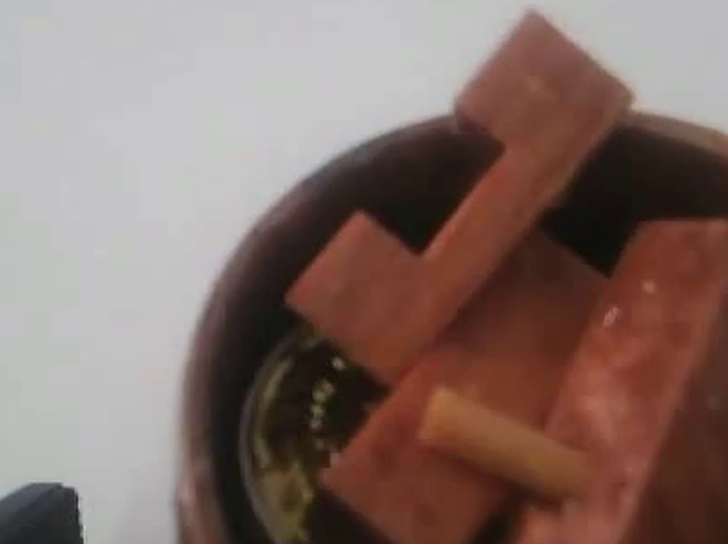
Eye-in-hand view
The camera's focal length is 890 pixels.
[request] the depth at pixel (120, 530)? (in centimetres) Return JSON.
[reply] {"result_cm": 14.8}
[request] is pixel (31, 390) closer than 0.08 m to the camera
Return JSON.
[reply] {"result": false}
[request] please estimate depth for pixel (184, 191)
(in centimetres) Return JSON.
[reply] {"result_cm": 20.1}
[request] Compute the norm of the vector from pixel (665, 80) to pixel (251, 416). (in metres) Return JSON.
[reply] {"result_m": 0.187}
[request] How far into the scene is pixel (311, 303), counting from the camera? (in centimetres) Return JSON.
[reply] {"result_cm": 7.7}
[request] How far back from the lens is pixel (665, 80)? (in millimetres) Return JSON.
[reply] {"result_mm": 231}
